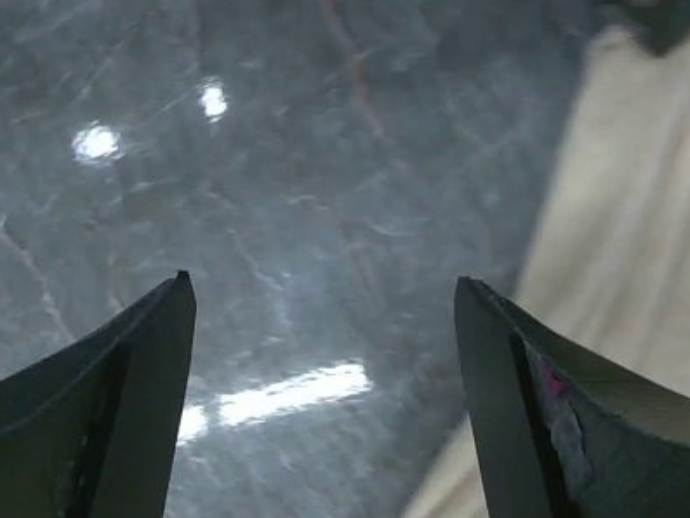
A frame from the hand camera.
How far away does the spot at (205, 157) sit from the point where this was shot? No need to be exact. Say it as you would aloud.
=> Twenty-six centimetres.
The spot at (311, 411) is how far from the camera? No need to be exact. Say it as you would aloud.
=> Twenty-six centimetres.
By how much does the camera's distance to the spot at (183, 193) exceed its distance to the spot at (520, 369)? No need to be exact. Say it as you would aloud.
=> Sixteen centimetres.
Depth estimate for the spot at (209, 371), please. No need to be exact. Say it as you would aloud.
=> Twenty-seven centimetres.
Taking depth into account, what's the distance between the spot at (520, 369) and the spot at (362, 338)? No need to be exact. Say it as you would aloud.
=> Sixteen centimetres.
Estimate the camera's range to the spot at (362, 338). No need to be exact. Say it as you would aloud.
=> Twenty-six centimetres.
